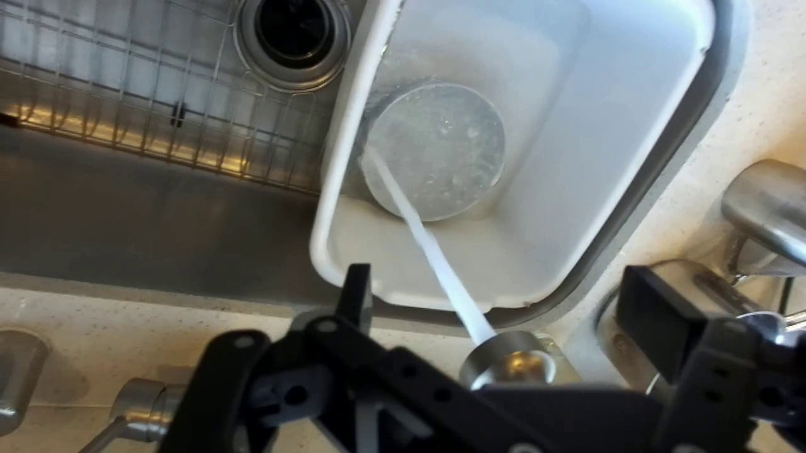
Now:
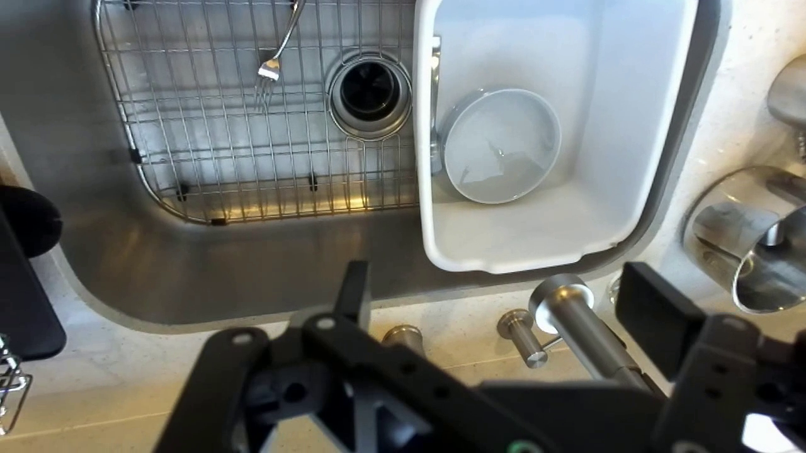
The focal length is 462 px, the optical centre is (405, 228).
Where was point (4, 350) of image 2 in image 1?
out of view
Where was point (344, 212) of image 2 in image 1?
[210, 169]
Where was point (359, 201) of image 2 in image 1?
[235, 162]
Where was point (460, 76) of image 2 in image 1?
[413, 55]
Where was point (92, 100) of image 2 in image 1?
out of view
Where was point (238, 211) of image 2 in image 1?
[45, 114]
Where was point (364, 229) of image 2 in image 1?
[231, 201]
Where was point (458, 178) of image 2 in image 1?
[374, 175]
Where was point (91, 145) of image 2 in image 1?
out of view
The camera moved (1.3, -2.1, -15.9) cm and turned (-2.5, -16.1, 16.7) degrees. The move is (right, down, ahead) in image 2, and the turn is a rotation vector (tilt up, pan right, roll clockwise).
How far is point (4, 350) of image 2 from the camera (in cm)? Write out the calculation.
Match in image 1: out of view, so can't triangulate
Estimated depth ≈ 47.5 cm
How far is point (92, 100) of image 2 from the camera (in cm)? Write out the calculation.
Match in image 1: out of view, so can't triangulate
Estimated depth ≈ 55.9 cm
